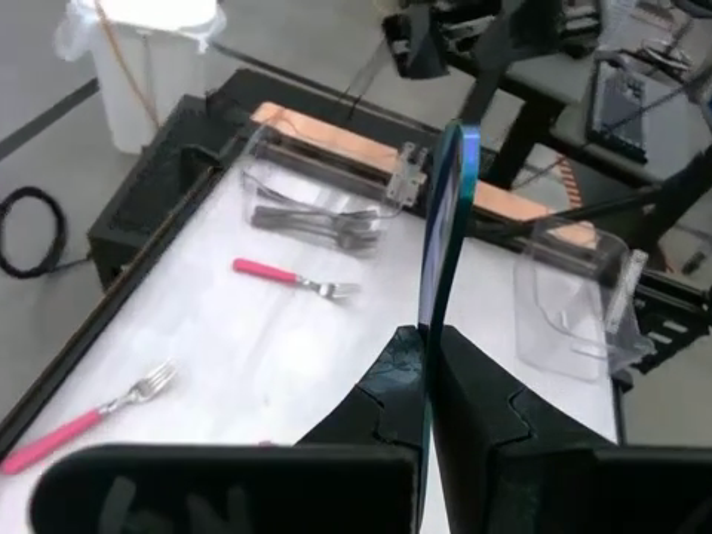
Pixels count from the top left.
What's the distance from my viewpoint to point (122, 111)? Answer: roughly 1.88 m
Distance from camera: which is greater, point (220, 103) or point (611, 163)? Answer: point (220, 103)
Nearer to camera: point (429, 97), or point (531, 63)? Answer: point (531, 63)
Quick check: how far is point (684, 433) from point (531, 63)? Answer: roughly 1.51 m
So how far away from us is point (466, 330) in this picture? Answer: roughly 0.75 m
